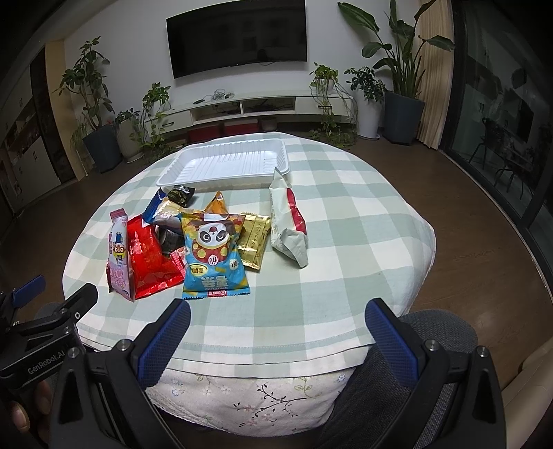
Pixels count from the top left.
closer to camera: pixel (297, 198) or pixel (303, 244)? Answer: pixel (303, 244)
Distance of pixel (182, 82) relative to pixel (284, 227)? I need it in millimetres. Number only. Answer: 2218
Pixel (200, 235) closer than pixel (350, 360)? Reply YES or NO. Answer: NO
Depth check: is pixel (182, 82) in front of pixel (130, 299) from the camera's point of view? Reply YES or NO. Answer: NO
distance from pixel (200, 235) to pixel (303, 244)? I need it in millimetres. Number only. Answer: 120
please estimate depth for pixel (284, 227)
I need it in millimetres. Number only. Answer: 285
